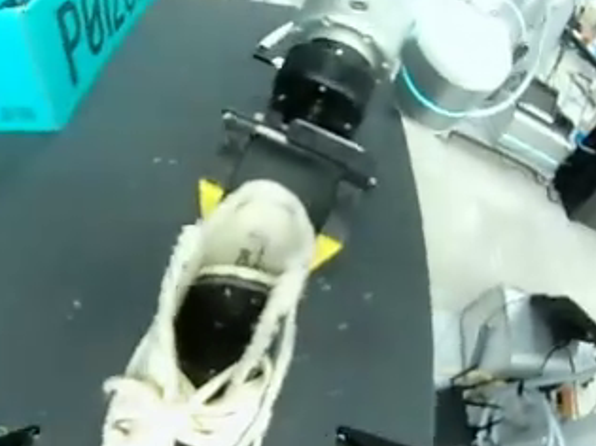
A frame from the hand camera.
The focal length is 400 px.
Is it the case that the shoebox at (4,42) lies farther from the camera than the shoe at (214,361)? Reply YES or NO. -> YES
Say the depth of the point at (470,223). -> The range from the camera to the point at (470,223) is 154.6cm.
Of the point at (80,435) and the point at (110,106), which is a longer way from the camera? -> Between the point at (80,435) and the point at (110,106), the more distant from the lens is the point at (110,106).
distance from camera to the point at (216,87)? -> The point at (216,87) appears at a camera distance of 45.4cm.
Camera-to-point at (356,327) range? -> The distance from the camera to the point at (356,327) comes out to 31.1cm.
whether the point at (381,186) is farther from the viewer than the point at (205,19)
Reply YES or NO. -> NO
